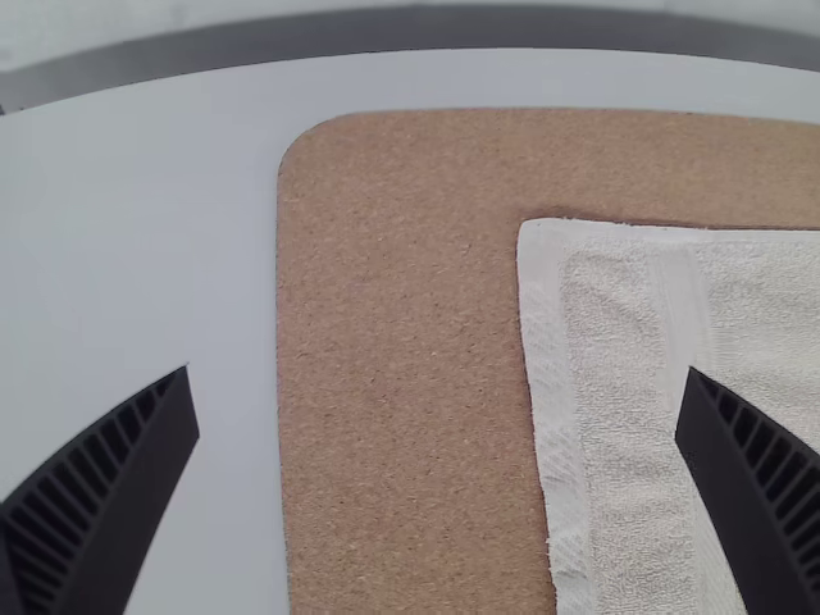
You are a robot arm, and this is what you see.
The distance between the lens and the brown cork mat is 10.7 in.
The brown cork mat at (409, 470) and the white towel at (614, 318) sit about 4.3 in from each other.
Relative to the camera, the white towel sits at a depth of 11.9 in.
